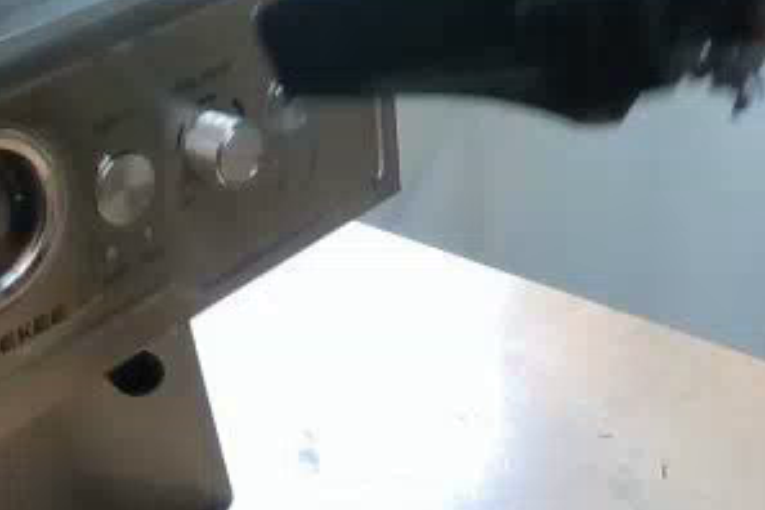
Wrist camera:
width of the round knob located at (220, 142)?
(A) 22 millimeters (B) 95 millimeters (C) 11 millimeters (D) 46 millimeters
Answer: (A) 22 millimeters
